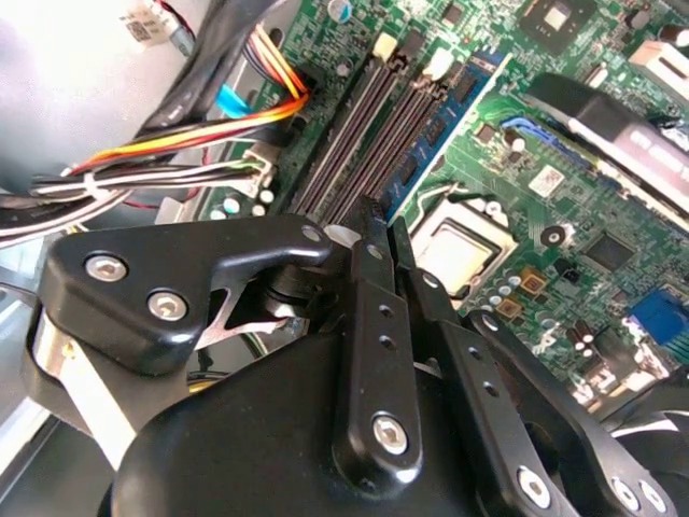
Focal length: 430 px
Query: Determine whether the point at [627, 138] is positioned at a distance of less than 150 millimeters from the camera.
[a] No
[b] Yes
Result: b
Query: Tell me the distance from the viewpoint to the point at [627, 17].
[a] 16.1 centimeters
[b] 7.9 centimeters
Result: a
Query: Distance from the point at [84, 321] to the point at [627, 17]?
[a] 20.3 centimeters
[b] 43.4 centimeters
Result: a
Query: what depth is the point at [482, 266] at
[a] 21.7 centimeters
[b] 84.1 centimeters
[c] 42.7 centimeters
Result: a
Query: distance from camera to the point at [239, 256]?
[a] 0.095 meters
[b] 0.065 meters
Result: a
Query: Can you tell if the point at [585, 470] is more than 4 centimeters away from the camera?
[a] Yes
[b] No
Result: a
